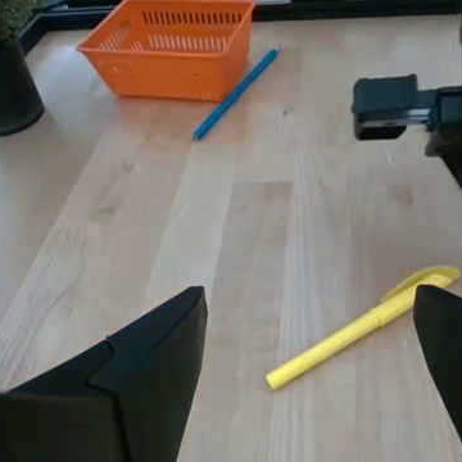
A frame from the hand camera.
Q: Trimming the image upward from its lower edge, which of the yellow stick at <297, 365> or the blue stick at <268, 58> is the first to be trimmed off?
A: the yellow stick
Q: If a robot cleared objects in order of distance from the camera, nearest first, would the yellow stick at <297, 365> be cleared before the blue stick at <268, 58>?
A: yes
